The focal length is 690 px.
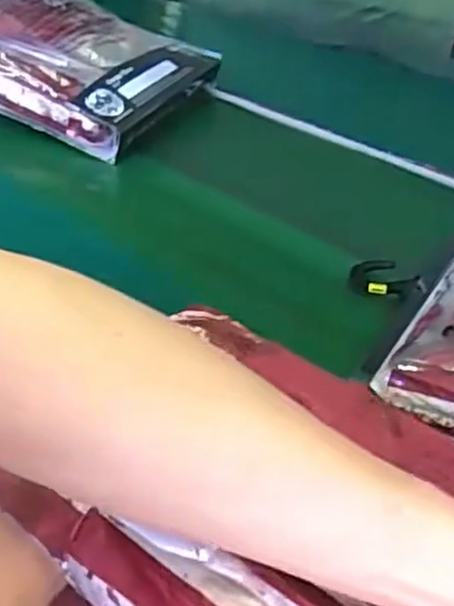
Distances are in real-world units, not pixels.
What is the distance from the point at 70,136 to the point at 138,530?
0.678 meters

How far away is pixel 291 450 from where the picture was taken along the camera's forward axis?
0.824ft

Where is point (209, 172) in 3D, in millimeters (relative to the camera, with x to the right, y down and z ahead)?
(-29, -212, 1144)

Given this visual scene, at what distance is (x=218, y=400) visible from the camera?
246 millimetres

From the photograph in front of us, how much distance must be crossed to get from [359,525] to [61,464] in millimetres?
112

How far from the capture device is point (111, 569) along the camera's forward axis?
30.2 centimetres

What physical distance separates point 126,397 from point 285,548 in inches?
3.44

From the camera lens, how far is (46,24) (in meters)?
0.946

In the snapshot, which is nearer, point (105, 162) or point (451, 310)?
point (451, 310)

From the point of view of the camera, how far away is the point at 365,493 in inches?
9.94

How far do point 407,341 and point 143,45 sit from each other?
0.638 meters

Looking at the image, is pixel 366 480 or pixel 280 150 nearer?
pixel 366 480

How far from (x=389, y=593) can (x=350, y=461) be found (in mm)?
55

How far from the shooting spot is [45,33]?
94.1 centimetres

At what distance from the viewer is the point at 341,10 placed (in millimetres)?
1686

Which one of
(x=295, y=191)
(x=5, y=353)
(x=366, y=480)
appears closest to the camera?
(x=5, y=353)

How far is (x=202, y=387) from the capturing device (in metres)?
0.247

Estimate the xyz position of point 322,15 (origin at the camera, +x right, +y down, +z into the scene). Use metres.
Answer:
(0.225, -0.680, 1.693)

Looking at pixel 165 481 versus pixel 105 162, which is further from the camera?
pixel 105 162

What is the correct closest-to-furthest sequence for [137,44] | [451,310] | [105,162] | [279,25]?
[451,310] → [105,162] → [137,44] → [279,25]

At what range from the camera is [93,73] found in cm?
91.5

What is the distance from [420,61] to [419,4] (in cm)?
13.7

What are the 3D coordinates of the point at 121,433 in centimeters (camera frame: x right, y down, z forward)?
(-3.7, 4.6, 23.9)
